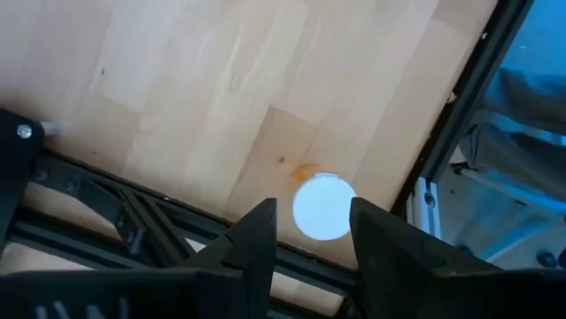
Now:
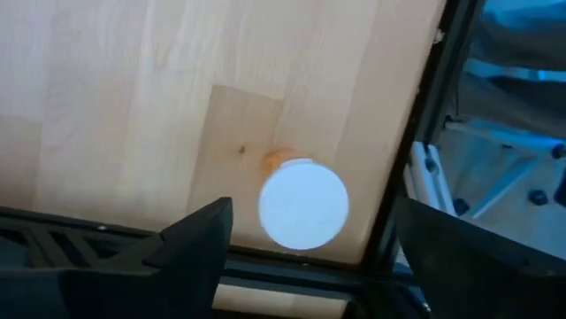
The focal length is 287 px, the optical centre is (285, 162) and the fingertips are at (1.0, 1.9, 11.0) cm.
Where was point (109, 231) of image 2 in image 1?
[170, 202]
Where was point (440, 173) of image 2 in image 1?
[436, 207]
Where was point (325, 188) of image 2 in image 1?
[344, 200]
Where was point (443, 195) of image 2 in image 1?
[435, 224]
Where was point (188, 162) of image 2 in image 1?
[239, 162]
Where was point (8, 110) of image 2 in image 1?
[121, 100]
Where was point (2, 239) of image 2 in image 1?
[106, 192]
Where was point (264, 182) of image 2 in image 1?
[298, 188]
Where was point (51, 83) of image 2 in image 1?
[153, 86]
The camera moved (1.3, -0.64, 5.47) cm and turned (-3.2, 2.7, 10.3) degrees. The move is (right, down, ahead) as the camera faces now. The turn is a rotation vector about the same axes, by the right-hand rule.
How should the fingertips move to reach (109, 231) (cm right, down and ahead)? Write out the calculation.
Match in image 1: (170, 202)
Lens distortion: small
With the camera's turn undone = (170, 202) rotated by (3.2, -2.7, -10.3) degrees = (163, 208)
Parallax in x = 163 - 109 = 54 px
Pixels from centre = 163 - 285 = -122 px
Depth = (focal length × move right - pixels from centre × move ahead) / parallax = (287 × 1.3 - (-122) × 5.47) / 54 = (373.1 - (-667.34)) / 54 = 1040.44 / 54 = 19.3 cm
Right of the camera ≈ -12.0 cm
Down from the camera ≈ 4.7 cm
Offset = (right, down, depth) - fingertips = (-12.0, 4.7, 19.3) - (1.0, 1.9, 11.0) = (-13.0, 2.8, 8.3) cm
Between the fingers? no
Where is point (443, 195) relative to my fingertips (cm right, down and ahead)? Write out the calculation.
Match in image 1: (435, 224)
Lens distortion: small
With the camera's turn undone = (435, 224) rotated by (3.2, -2.7, -10.3) degrees = (424, 181)
Parallax in x = 424 - 443 = -19 px
Pixels from centre = 424 - 285 = 139 px
Depth = (focal length × move right - pixels from centre × move ahead) / parallax = (287 × 1.3 - 139 × 5.47) / (-19) = (373.1 - 760.33) / (-19) = -387.23 / (-19) = 20.4 cm
Right of the camera = (x - centre x) × depth / focal length = (443 - 285) × 20.4 / 287 = 11.2 cm
Down from the camera = (y - centre y) × depth / focal length = (195 - 162) × 20.4 / 287 = 2.3 cm
Offset = (right, down, depth) - fingertips = (11.2, 2.3, 20.4) - (1.0, 1.9, 11.0) = (10.2, 0.4, 9.4) cm
Between the fingers? no
